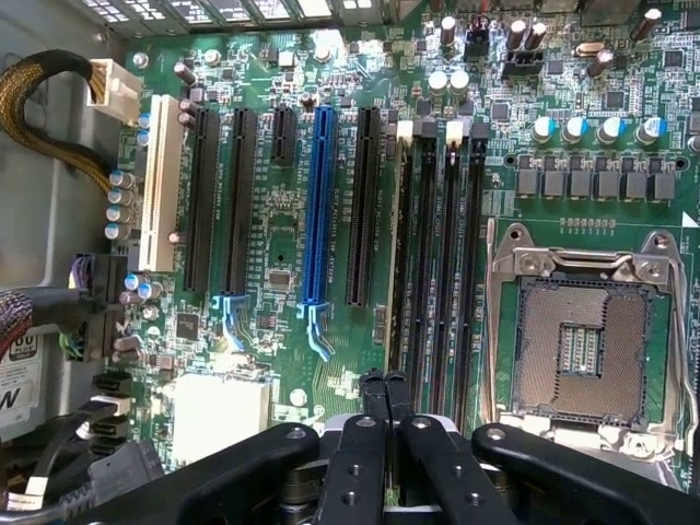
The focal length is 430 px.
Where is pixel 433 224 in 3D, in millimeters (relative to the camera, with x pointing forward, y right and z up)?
(191, 37, 19)

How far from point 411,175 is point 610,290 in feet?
0.314

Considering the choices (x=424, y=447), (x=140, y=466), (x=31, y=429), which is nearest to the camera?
(x=424, y=447)

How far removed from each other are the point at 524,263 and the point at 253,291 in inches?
4.93

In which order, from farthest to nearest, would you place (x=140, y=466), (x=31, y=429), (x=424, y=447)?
(x=31, y=429) → (x=140, y=466) → (x=424, y=447)

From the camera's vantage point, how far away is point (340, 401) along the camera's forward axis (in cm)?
20.0

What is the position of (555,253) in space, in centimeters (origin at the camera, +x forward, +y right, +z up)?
(17.9, 8.6, 0.6)

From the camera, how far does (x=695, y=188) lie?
0.172 metres

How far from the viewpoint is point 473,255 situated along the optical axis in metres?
0.187

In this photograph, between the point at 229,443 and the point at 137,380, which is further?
the point at 137,380

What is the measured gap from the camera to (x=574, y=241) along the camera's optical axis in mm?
181

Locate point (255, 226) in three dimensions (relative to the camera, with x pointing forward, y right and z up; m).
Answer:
(0.212, -0.046, 0.020)

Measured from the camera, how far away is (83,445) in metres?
0.218

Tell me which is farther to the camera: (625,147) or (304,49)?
(304,49)

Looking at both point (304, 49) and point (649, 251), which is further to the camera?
point (304, 49)

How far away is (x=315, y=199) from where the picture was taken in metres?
0.196

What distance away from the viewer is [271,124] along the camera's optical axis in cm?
21.1

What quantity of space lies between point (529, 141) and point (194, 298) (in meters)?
0.175

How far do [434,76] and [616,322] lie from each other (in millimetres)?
129

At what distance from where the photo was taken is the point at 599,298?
0.177 m

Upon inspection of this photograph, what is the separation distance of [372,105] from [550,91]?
78 mm

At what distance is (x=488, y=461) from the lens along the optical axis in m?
0.098

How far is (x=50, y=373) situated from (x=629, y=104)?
0.292 m
